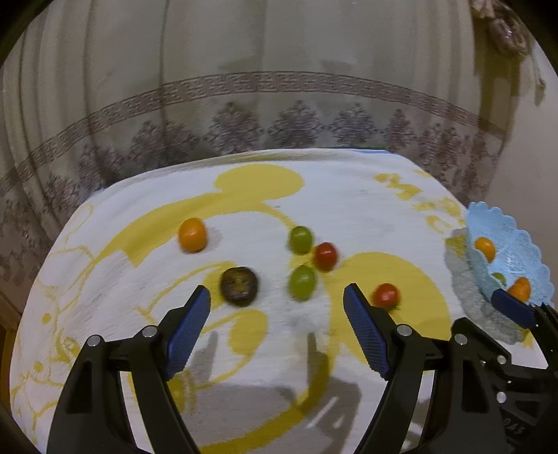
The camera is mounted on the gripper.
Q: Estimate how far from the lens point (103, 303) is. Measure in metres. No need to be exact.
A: 0.17 metres
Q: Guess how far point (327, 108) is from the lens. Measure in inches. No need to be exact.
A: 18 inches
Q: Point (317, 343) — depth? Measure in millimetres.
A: 166 millimetres
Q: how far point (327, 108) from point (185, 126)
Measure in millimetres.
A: 339 millimetres
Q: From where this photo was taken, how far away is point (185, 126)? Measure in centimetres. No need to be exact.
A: 40 centimetres
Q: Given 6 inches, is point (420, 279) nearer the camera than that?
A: no
